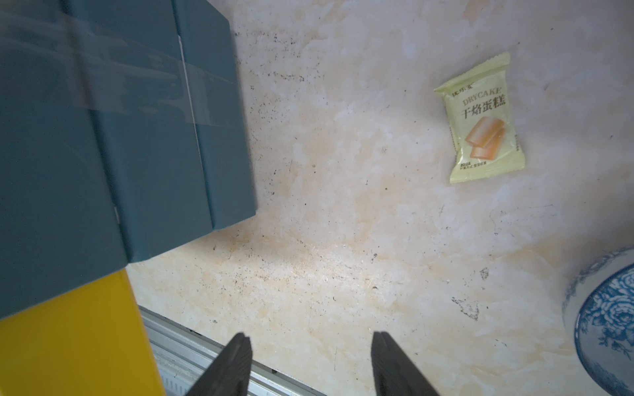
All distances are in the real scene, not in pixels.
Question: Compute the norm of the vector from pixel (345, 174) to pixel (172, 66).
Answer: 17.4 centimeters

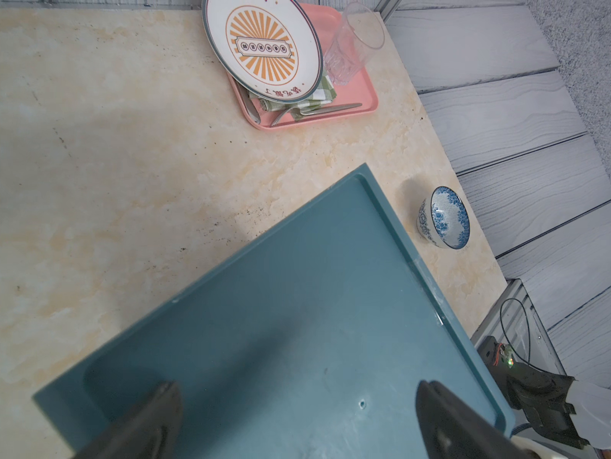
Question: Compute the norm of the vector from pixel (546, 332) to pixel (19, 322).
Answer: 101.1 centimeters

